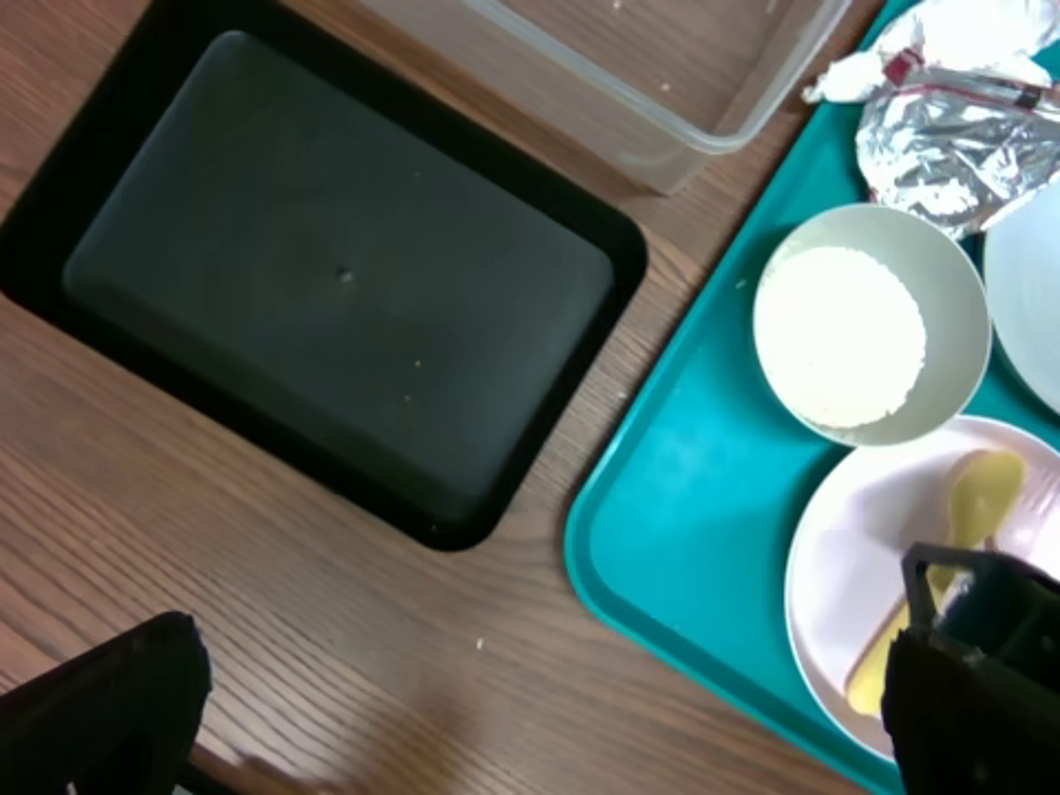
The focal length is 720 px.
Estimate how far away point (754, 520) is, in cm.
38.5
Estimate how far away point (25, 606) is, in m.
0.360
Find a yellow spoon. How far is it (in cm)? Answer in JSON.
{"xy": [990, 473], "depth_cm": 38.3}
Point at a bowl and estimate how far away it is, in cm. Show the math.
Location: (871, 230)
Edge pixels: (872, 206), (872, 444)
Size in pixels = 444 - 206 = 238 px
Real size ≈ 11.9 cm
Distance from the camera = focal length · real size / size in pixels = 720 · 11.9 / 238 = 36.0 cm
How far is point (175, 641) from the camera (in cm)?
8.8
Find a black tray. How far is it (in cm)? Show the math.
Location: (283, 235)
Edge pixels: (80, 113), (565, 402)
Size in pixels = √((565 - 80)² + (402 - 113)²) = 565 px
Real size ≈ 27.9 cm
Distance from the camera = focal length · real size / size in pixels = 720 · 27.9 / 565 = 35.6 cm
